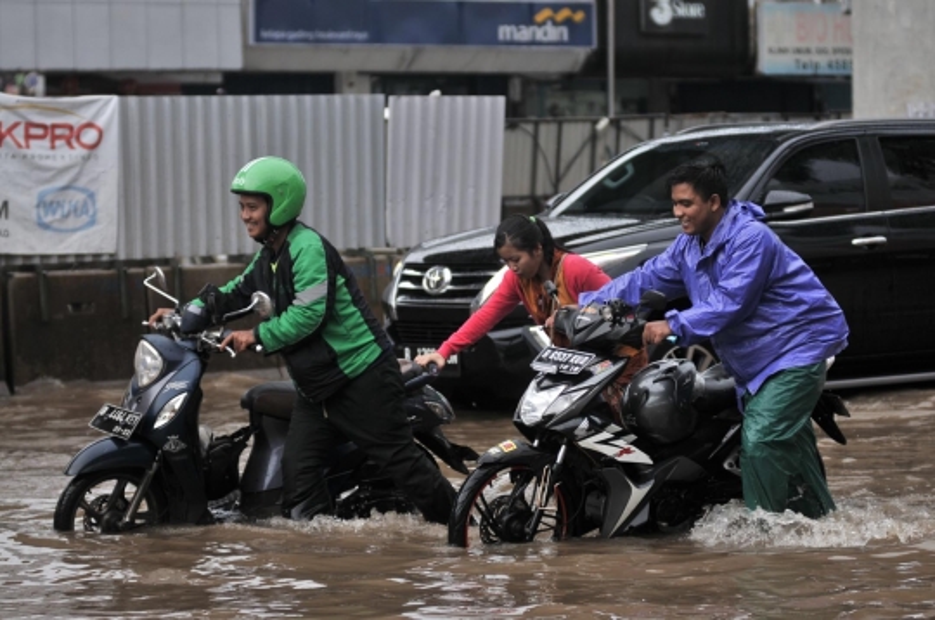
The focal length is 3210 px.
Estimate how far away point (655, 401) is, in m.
12.171
